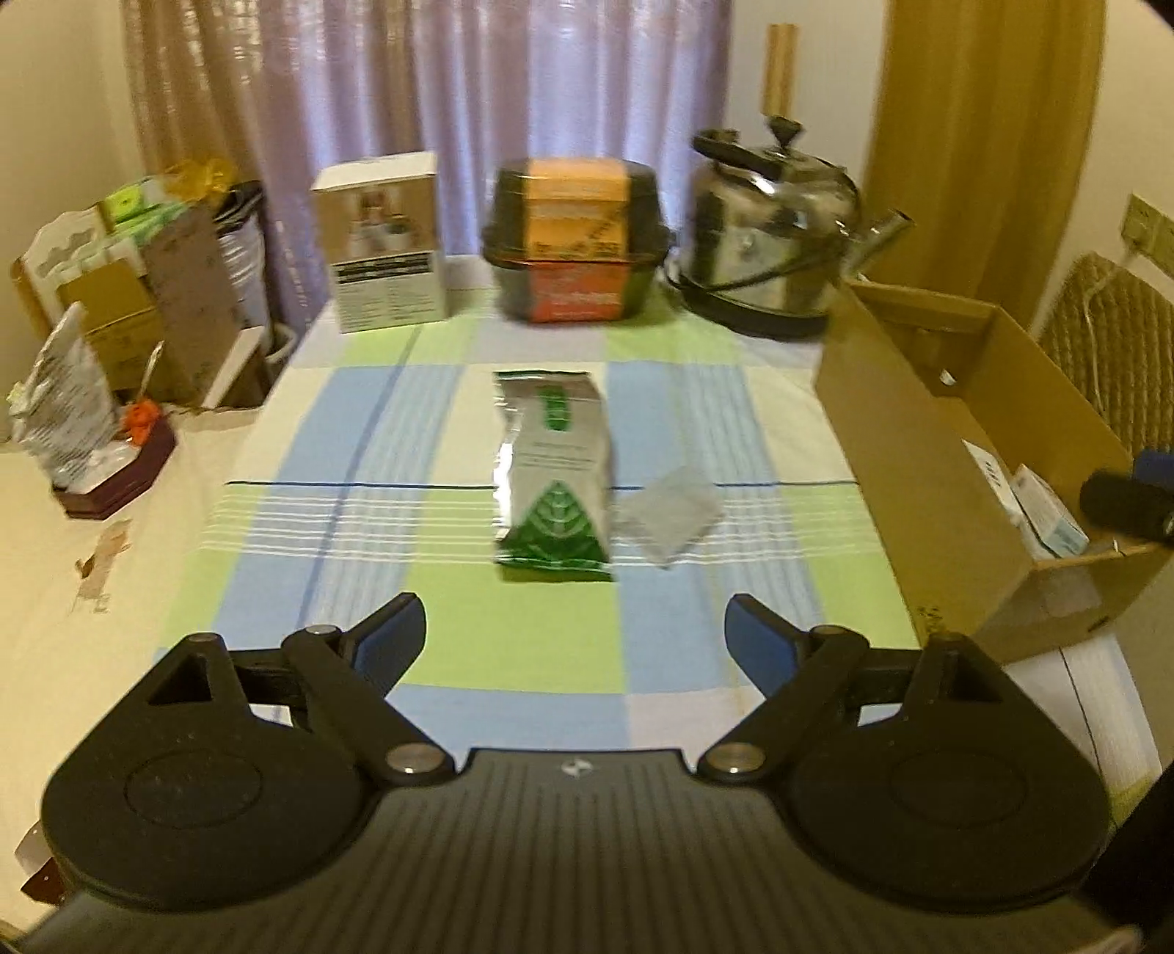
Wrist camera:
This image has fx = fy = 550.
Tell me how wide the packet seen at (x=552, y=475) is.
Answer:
8.3 cm.
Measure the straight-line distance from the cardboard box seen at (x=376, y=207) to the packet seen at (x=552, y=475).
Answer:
35.4 cm.
